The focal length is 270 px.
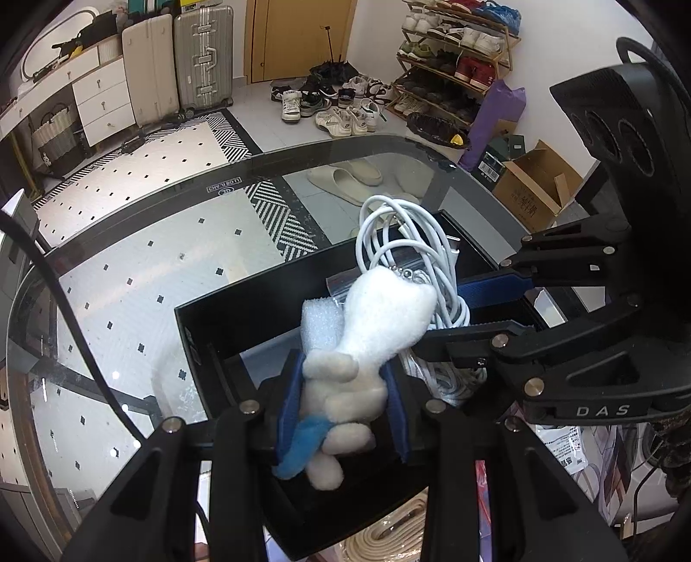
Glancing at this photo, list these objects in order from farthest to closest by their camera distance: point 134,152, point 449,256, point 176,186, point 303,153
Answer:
point 134,152 > point 303,153 > point 176,186 > point 449,256

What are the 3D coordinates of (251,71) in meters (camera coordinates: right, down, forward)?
(-0.736, -1.718, 1.498)

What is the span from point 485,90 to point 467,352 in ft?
4.791

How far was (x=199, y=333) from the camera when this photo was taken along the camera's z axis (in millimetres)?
117

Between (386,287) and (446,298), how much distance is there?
0.039 metres

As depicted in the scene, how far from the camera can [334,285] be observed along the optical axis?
14.9 cm

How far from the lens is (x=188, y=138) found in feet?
3.424

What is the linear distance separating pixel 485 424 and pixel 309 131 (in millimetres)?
1405

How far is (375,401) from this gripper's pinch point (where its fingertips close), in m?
0.039

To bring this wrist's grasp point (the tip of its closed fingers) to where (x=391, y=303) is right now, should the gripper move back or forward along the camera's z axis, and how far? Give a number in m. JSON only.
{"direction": "back", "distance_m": 0.025}

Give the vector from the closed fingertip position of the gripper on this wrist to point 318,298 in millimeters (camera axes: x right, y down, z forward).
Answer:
(-15, -28, 32)

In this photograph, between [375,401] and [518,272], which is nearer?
[375,401]

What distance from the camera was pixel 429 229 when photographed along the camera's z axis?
0.388 ft

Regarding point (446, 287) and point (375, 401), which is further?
point (446, 287)

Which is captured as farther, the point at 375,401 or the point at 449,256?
the point at 449,256

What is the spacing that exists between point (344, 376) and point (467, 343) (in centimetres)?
5.7

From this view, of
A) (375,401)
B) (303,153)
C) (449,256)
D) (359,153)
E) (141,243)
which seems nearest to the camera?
(375,401)

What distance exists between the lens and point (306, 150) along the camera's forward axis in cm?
32.1

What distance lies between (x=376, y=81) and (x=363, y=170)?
1801 mm

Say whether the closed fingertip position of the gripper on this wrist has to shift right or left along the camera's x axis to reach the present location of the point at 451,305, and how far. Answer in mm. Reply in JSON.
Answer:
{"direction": "right", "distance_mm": 56}

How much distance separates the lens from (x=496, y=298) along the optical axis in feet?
0.435

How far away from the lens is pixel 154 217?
0.242 m

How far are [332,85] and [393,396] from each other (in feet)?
6.922

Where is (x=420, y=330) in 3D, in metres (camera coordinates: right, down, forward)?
(0.032, 0.018, 0.105)

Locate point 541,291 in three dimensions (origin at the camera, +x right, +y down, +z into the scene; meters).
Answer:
(0.229, 0.005, 0.246)

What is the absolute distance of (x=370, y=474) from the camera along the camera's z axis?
0.420 ft

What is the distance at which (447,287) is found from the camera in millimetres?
124
